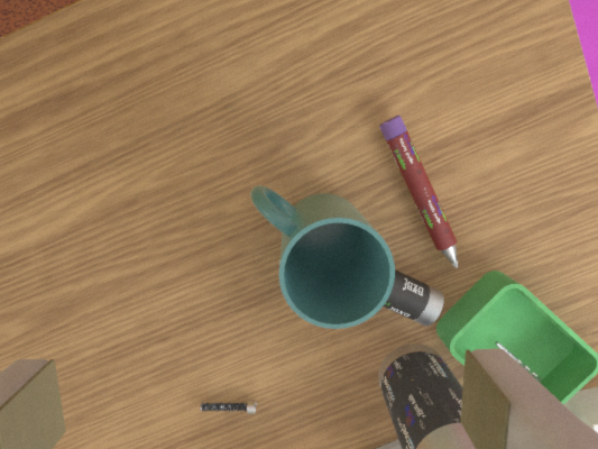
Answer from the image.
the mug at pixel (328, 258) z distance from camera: 14.7 in
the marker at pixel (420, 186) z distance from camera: 13.7 in
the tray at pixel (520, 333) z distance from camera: 15.5 in
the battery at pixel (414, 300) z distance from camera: 13.9 in
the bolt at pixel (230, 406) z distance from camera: 15.6 in
